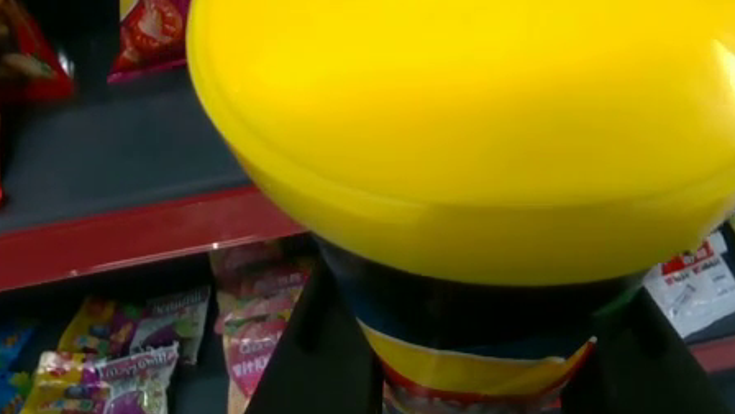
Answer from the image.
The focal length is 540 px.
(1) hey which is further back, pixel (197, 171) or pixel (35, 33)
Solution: pixel (35, 33)
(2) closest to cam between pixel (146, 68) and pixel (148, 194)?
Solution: pixel (148, 194)
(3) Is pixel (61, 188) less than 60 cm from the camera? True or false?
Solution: true
